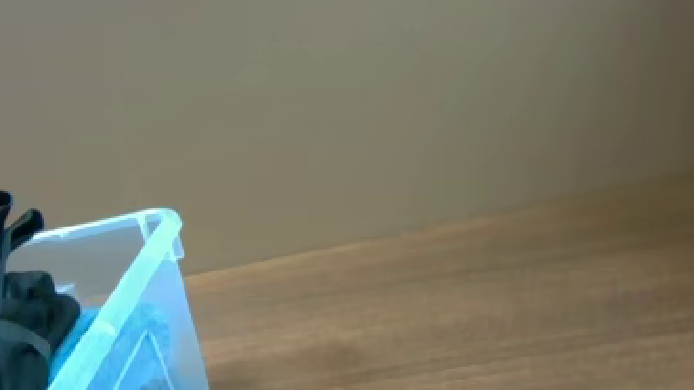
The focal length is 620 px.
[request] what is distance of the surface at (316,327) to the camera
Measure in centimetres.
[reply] The camera is separated from the surface at (316,327) by 49.9 centimetres.
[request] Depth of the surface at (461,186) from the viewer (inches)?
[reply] From the viewpoint of this photo, the surface at (461,186) is 24.4 inches away.
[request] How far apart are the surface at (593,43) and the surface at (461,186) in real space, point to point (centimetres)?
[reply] The surface at (593,43) and the surface at (461,186) are 17.8 centimetres apart.
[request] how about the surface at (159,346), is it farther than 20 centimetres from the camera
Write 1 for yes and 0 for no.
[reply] 1
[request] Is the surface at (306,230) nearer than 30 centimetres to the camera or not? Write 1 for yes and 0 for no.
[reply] 0
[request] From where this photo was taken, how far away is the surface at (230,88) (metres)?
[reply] Seen from the camera, the surface at (230,88) lies at a depth of 0.574 metres.
